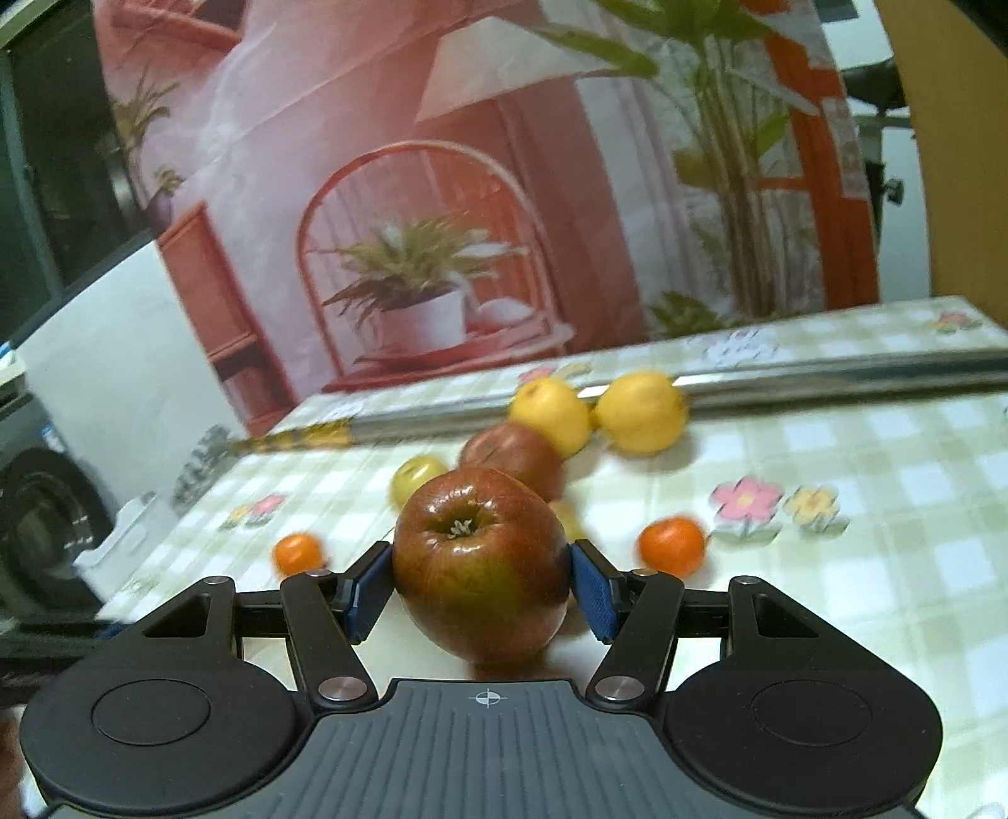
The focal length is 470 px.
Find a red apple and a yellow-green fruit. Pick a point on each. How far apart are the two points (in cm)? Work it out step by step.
Red apple: at (481, 561), depth ≈ 11.9 cm
Yellow-green fruit: at (642, 411), depth ≈ 28.1 cm
Difference in the image plane ≈ 11.0 cm
Depth difference = 28.1 - 11.9 = 16.2 cm
Straight-line distance = √(difference in the image plane² + depth difference²) = √(11.0² + 16.2²) = 19.6 cm
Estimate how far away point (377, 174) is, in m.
0.615
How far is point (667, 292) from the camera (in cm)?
62.1
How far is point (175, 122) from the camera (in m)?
0.600
